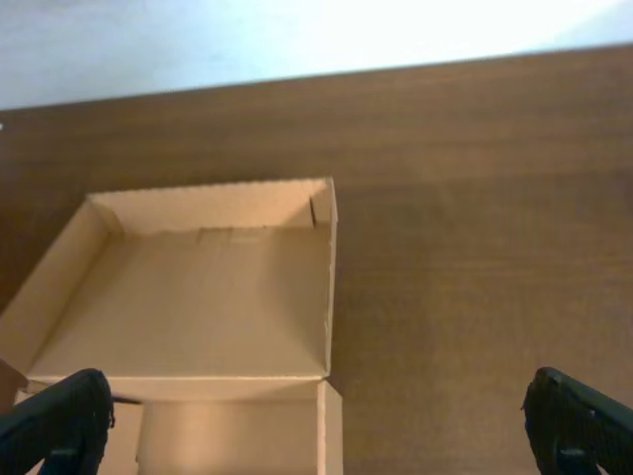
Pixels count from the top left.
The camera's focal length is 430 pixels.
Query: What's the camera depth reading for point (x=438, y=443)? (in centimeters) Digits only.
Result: 30.5
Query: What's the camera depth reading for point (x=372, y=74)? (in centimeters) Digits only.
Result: 46.3
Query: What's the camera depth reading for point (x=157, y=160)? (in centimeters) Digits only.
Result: 46.2
